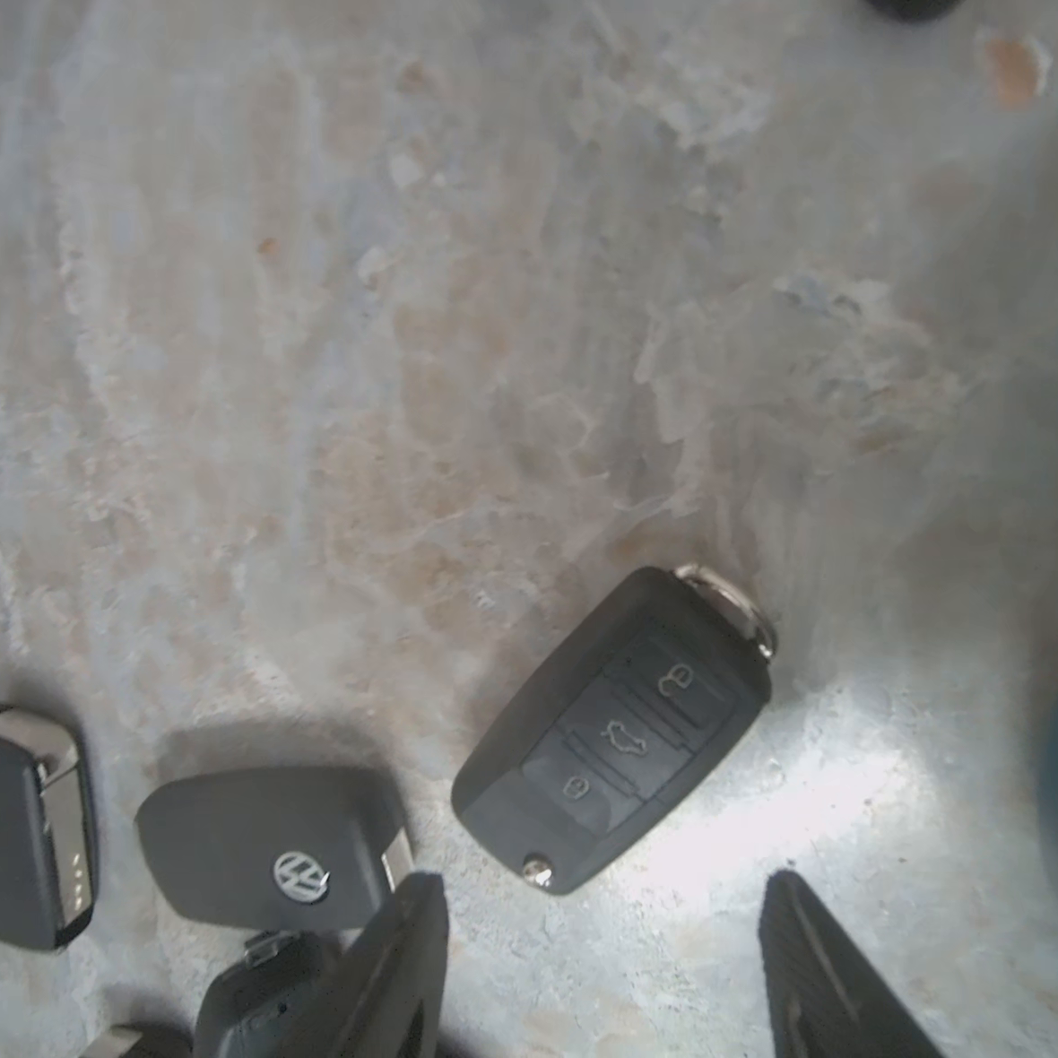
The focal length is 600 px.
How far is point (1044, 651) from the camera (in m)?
0.108
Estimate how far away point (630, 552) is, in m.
0.121
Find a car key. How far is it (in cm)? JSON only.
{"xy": [646, 697], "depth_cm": 10.6}
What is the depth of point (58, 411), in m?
0.140
